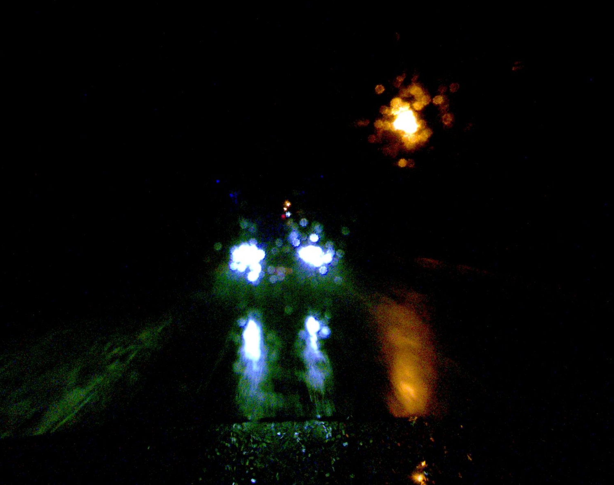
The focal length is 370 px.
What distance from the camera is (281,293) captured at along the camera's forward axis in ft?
27.2

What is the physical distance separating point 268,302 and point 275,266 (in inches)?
36.3

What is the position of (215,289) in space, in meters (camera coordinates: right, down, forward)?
(-2.43, 1.25, 9.74)

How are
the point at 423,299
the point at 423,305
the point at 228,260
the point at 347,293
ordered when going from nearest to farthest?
the point at 423,305, the point at 423,299, the point at 347,293, the point at 228,260

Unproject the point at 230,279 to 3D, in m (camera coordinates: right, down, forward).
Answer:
(-2.38, 1.16, 11.45)

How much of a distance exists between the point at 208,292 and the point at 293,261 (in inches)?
90.9

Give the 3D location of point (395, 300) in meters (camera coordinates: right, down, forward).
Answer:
(1.86, 1.22, 8.08)

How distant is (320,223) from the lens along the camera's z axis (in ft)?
203

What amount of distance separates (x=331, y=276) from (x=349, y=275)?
74cm

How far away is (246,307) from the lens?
7826 millimetres

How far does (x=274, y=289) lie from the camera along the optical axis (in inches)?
359

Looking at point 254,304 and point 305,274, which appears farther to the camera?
point 305,274

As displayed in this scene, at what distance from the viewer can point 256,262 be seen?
8503 mm

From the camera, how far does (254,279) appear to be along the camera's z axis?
327 inches

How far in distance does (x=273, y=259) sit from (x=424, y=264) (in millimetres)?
8556

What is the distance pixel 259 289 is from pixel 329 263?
270 inches

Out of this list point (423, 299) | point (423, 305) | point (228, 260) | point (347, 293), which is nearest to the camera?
point (423, 305)

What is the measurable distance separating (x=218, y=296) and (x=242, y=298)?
65 centimetres

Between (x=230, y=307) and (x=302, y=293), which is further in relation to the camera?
(x=302, y=293)

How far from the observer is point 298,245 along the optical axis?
9489 millimetres

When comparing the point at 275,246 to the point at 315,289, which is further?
the point at 315,289

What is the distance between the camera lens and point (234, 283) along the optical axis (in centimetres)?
1071

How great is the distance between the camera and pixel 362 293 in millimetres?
8937
